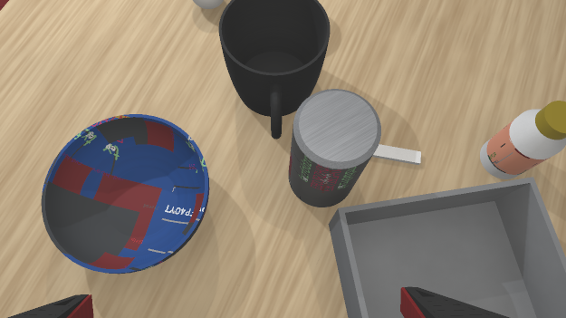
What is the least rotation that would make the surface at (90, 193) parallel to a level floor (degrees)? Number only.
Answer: 35
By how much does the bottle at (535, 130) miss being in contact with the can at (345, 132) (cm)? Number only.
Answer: 13.5
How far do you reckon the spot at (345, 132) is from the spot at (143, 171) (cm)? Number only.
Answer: 21.9
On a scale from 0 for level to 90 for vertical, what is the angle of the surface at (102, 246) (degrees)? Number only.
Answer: 39
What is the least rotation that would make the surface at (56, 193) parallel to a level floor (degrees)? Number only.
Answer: 75
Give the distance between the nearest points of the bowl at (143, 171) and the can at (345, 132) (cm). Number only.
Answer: 7.4
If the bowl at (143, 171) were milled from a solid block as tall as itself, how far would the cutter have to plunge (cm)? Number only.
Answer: 4.6
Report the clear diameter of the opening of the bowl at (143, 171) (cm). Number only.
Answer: 13.9
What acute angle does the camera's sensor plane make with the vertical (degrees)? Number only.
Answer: 69
